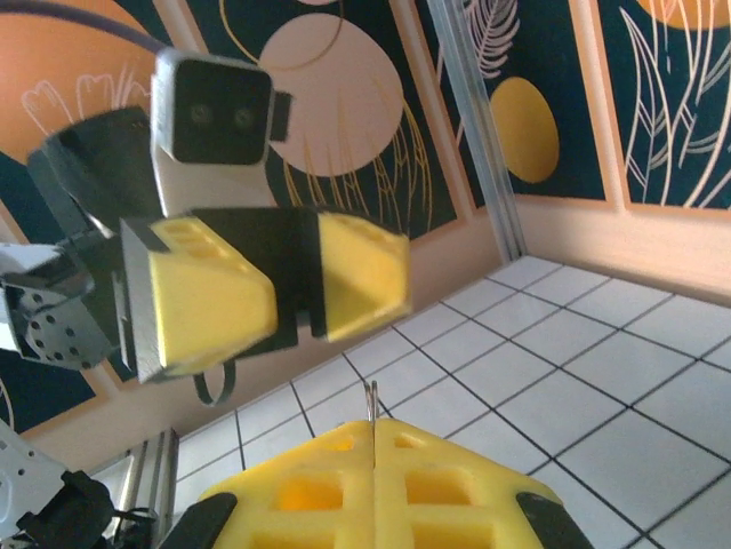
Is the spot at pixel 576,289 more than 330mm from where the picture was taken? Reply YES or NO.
YES
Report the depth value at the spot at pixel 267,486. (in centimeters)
6.6cm
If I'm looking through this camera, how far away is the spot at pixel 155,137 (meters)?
0.185m
